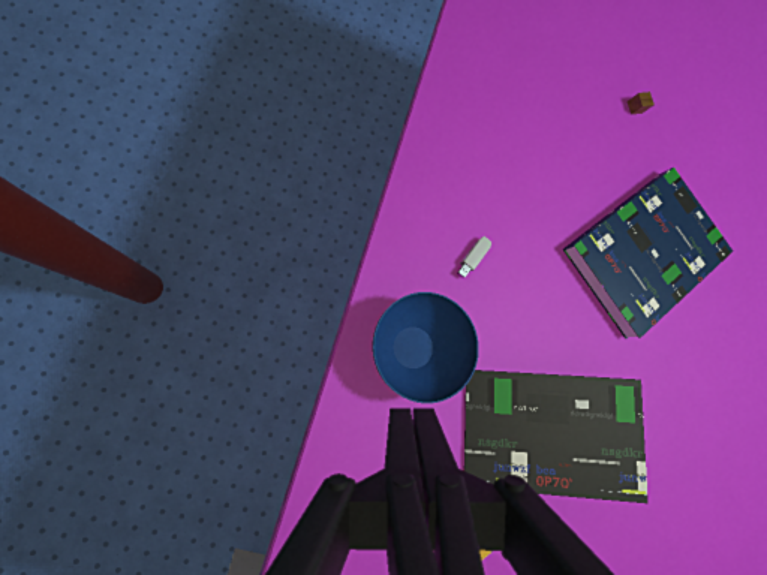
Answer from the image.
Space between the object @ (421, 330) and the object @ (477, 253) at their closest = 1.9 inches
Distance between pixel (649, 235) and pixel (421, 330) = 11.3 inches
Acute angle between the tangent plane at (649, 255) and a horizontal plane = 0°
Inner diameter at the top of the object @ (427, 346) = 3.7 inches
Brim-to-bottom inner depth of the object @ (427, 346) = 1.7 inches
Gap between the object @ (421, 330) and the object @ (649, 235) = 6.3 inches
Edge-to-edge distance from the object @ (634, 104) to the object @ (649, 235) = 3.2 inches
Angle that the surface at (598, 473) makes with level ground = 18°
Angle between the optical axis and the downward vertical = 16°
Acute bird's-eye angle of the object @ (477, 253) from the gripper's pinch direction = 53°
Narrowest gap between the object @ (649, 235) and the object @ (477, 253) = 3.6 inches
